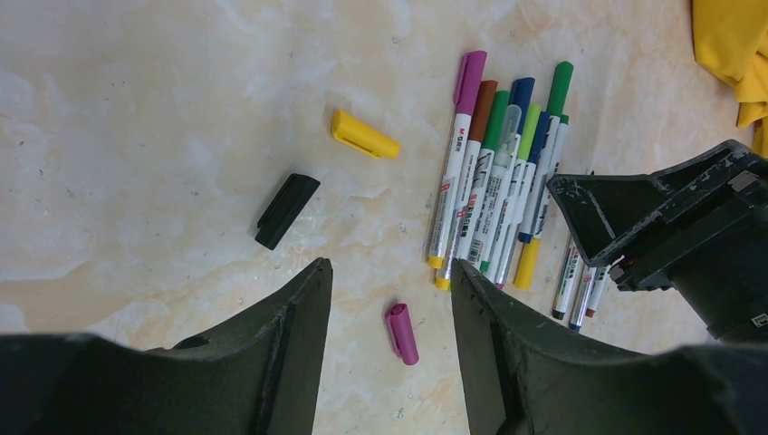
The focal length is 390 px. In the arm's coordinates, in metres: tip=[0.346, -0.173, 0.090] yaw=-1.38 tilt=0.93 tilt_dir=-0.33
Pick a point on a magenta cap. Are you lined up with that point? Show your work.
Magenta cap: pixel (398, 319)
Spot straight below the gripper: (313, 241)
Gap right in the image ≈ 0.053 m
Gap up in the image ≈ -0.052 m
Image right, in the arm's axes = (cos(yaw), sin(yaw)) = (cos(-1.38), sin(-1.38)) = (0.190, -0.982)
Image up, in the arm's axes = (-sin(yaw), cos(yaw)) = (0.982, 0.190)
Move = gap right × image right + gap up × image up = 0.053 × (0.190, -0.982) + (-0.052) × (0.982, 0.190) = (-0.041, -0.062) m
New position = tip + move = (0.346, -0.173) + (-0.041, -0.062) = (0.305, -0.235) m
Length of the move = √((-0.041)² + (-0.062)²) = 0.074 m
Lined up (within 0.02 m)? 0.074 ≥ 0.02, so no
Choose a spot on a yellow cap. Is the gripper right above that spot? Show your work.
Yellow cap: pixel (353, 133)
Spot straight below the gripper: (313, 241)
Gap right in the image ≈ 0.018 m
Gap up in the image ≈ 0.058 m
Image right, in the arm's axes = (cos(yaw), sin(yaw)) = (cos(-1.38), sin(-1.38)) = (0.190, -0.982)
Image up, in the arm's axes = (-sin(yaw), cos(yaw)) = (0.982, 0.190)
Move = gap right × image right + gap up × image up = 0.018 × (0.190, -0.982) + 0.058 × (0.982, 0.190) = (0.060, -0.007) m
New position = tip + move = (0.346, -0.173) + (0.060, -0.007) = (0.406, -0.180) m
Length of the move = √(0.060² + (-0.007)²) = 0.060 m
Lined up (within 0.02 m)? 0.060 ≥ 0.02, so no
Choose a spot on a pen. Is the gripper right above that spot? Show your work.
Pen: pixel (473, 59)
Spot straight below the gripper: (313, 241)
Gap right in the image ≈ 0.102 m
Gap up in the image ≈ 0.109 m
Image right, in the arm's axes = (cos(yaw), sin(yaw)) = (cos(-1.38), sin(-1.38)) = (0.190, -0.982)
Image up, in the arm's axes = (-sin(yaw), cos(yaw)) = (0.982, 0.190)
Move = gap right × image right + gap up × image up = 0.102 × (0.190, -0.982) + 0.109 × (0.982, 0.190) = (0.126, -0.079) m
New position = tip + move = (0.346, -0.173) + (0.126, -0.079) = (0.472, -0.252) m
Length of the move = √(0.126² + (-0.079)²) = 0.149 m
Lined up (within 0.02 m)? 0.149 ≥ 0.02, so no
